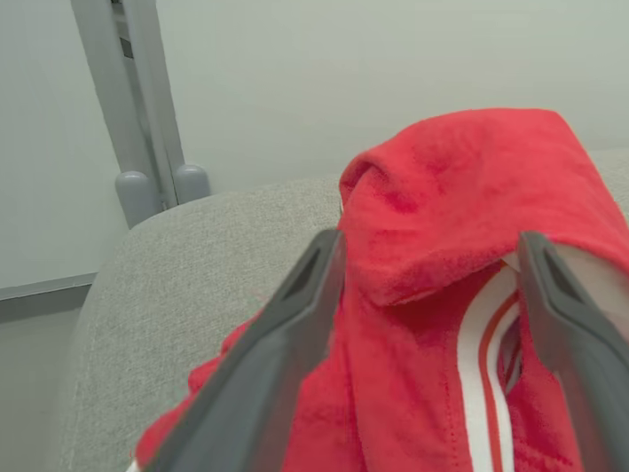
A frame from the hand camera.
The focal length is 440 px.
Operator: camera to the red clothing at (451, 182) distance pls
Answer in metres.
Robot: 0.154
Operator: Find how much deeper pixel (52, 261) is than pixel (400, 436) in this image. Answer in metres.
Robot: 0.569
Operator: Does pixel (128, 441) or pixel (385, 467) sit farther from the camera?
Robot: pixel (128, 441)
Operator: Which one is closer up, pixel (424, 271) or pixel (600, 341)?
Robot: pixel (600, 341)
